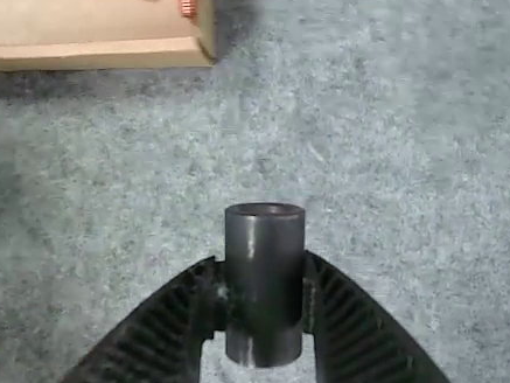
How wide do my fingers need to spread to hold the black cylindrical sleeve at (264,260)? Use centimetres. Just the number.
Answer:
1.9
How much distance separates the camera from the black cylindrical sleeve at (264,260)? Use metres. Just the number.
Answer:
0.123
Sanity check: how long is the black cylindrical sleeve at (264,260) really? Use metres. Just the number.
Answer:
0.039
